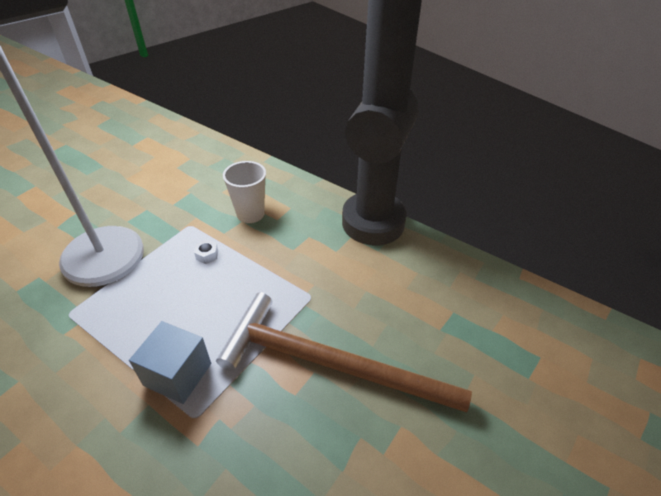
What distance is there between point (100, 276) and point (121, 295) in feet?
0.13

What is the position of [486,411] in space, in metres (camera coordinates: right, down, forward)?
(0.185, 0.194, 0.558)

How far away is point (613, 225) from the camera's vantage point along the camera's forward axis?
2160mm

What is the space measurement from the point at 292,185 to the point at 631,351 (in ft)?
1.90

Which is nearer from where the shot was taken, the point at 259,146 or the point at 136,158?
the point at 136,158

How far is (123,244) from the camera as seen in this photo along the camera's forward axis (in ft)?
2.36

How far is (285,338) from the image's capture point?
59.4 centimetres

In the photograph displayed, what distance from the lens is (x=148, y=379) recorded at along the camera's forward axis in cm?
54.8

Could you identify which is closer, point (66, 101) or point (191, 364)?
point (191, 364)

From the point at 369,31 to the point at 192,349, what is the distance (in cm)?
42.4

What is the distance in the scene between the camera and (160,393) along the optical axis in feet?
1.85

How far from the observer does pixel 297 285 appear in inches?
27.24

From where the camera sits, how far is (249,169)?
2.532ft

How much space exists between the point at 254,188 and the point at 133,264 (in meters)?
0.21

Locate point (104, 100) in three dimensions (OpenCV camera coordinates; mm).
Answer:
(-517, -338, 1075)

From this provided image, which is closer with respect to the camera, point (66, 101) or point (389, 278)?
point (389, 278)

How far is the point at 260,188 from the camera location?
741 mm
